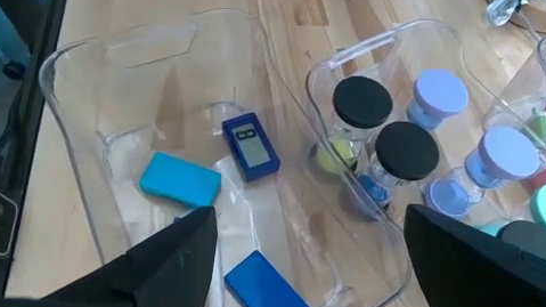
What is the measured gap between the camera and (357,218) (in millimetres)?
343

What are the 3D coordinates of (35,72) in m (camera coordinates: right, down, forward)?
(-0.246, -0.084, 0.387)

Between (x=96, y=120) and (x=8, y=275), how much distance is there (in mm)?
151

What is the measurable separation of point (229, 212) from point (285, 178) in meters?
0.06

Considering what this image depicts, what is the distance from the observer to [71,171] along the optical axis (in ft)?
1.10

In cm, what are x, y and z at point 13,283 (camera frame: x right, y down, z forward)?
(-19.8, 9.9, 28.4)

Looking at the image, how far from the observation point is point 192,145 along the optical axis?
0.36m

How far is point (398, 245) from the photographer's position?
33.4cm

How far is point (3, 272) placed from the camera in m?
0.28

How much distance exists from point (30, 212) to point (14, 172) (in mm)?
41

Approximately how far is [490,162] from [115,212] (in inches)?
11.99

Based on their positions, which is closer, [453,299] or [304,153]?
[453,299]

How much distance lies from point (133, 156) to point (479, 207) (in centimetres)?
34.1

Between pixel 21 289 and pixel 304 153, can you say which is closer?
pixel 21 289

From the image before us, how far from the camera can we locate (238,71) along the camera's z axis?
16.45 inches

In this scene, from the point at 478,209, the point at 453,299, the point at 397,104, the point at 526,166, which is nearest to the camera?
the point at 453,299

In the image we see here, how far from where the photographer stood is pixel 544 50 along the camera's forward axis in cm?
32.9

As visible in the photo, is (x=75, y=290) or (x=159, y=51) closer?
(x=75, y=290)

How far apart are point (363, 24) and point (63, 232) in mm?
413

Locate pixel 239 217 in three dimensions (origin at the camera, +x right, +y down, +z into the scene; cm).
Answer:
(-2.9, 5.7, 33.0)

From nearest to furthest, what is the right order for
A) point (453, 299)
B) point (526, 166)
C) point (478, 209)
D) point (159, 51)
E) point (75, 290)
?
point (75, 290) < point (453, 299) < point (526, 166) < point (159, 51) < point (478, 209)

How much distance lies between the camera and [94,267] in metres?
0.30

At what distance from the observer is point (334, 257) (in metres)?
0.32
